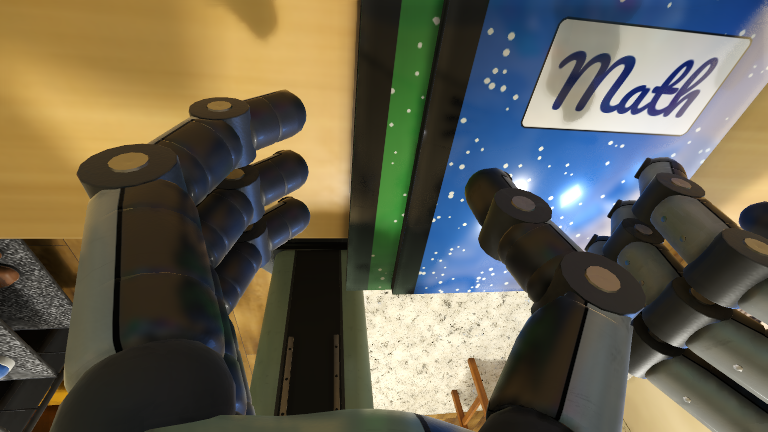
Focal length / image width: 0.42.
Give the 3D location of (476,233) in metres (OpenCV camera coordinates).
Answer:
(0.065, 0.012, 0.236)

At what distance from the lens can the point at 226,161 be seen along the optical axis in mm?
89

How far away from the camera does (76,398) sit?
36 mm

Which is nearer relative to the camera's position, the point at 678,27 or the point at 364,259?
the point at 678,27

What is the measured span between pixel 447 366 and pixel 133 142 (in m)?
2.126

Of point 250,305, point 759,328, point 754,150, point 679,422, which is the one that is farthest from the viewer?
point 679,422

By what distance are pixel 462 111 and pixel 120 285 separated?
0.541ft

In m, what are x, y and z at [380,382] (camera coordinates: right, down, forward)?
(-0.021, 1.021, 2.054)

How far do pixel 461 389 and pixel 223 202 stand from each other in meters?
2.527

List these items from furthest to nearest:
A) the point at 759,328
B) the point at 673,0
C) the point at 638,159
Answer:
the point at 638,159
the point at 673,0
the point at 759,328

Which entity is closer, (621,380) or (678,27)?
(621,380)

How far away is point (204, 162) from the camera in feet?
0.267

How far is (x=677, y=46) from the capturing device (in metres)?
0.168

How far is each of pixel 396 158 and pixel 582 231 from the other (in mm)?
154

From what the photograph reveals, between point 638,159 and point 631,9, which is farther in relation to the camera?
point 638,159

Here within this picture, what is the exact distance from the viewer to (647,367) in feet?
0.412

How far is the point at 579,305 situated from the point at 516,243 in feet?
0.092

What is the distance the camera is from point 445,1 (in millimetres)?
149

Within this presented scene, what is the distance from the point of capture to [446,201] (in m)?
0.214

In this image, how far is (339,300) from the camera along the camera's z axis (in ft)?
2.538

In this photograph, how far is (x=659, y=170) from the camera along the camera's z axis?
0.135 meters

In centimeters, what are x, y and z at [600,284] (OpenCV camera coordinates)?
(5.6, 1.8, 8.6)

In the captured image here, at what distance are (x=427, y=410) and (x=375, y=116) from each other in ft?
8.858
